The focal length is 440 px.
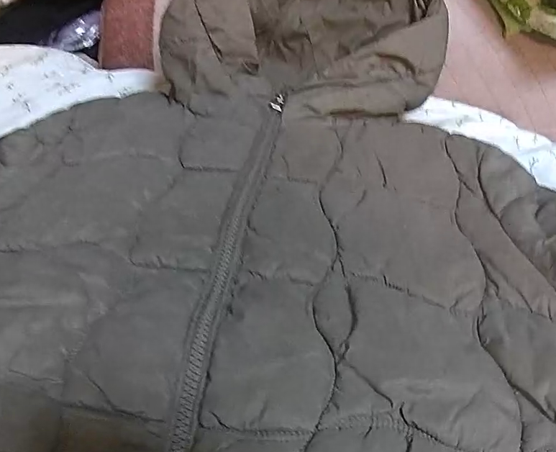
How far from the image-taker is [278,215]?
0.885 ft

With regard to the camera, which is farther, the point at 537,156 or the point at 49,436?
the point at 537,156

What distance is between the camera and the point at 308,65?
45.9 centimetres

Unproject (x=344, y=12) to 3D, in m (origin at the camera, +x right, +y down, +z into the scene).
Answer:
(0.065, -0.245, 0.457)

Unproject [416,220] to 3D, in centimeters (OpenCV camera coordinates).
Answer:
(8.8, -0.5, 28.0)

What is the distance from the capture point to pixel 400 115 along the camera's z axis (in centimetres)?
44.8

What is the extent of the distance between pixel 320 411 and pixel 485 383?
7.8 cm

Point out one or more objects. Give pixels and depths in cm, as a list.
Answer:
- hood (316, 19): 46.4 cm

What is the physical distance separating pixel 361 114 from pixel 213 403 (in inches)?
12.09

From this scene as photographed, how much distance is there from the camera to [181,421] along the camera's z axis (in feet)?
0.49

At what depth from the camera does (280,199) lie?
0.932ft

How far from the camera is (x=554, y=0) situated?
1.352 ft

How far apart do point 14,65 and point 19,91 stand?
8.6 centimetres

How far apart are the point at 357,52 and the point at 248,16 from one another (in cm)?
10.8

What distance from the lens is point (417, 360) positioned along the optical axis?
0.591 feet

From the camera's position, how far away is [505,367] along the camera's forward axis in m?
0.18

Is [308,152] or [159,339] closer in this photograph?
[159,339]

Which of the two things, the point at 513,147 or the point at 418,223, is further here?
the point at 513,147
